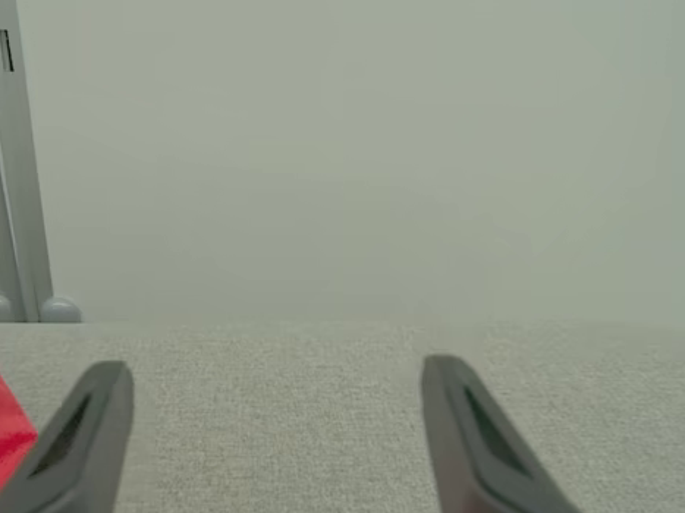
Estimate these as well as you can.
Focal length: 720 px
The depth at the spot at (509, 195) is 773 mm.
The distance separating the spot at (175, 475) and the spot at (458, 496) is roughly 226 mm.
The camera is separated from the spot at (487, 252) by 795 mm.
The distance of the spot at (163, 40) from the spot at (509, 195) is about 375 mm.
The camera is separated from the spot at (590, 414) by 372 mm.
Looking through the camera, the spot at (163, 40) is about 652 mm away.
